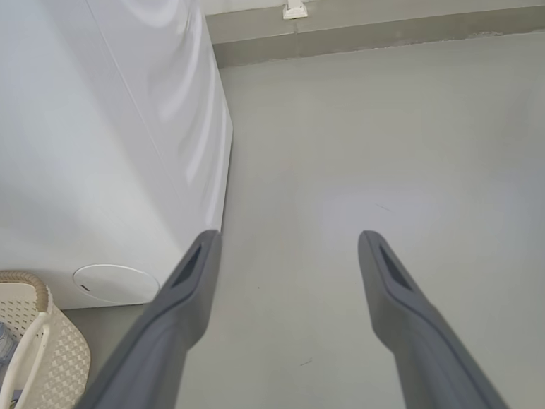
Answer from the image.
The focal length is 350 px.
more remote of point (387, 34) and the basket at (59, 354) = point (387, 34)
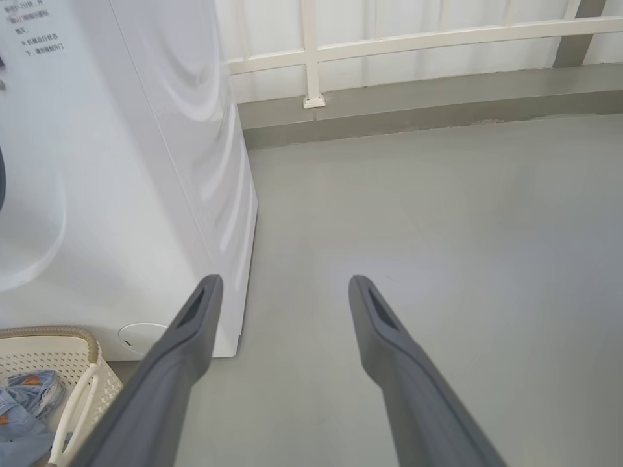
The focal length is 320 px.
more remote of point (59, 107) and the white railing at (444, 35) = white railing at (444, 35)
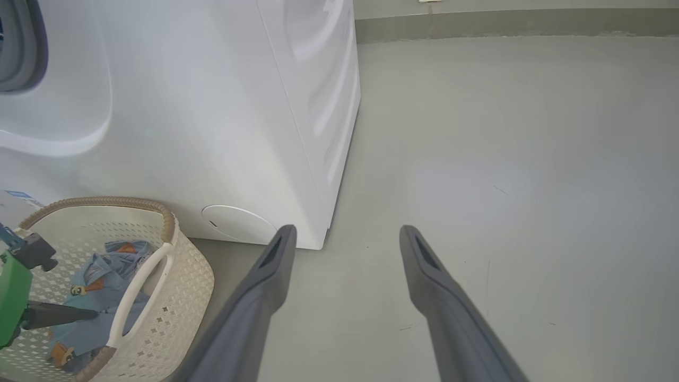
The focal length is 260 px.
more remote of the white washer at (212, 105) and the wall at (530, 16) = wall
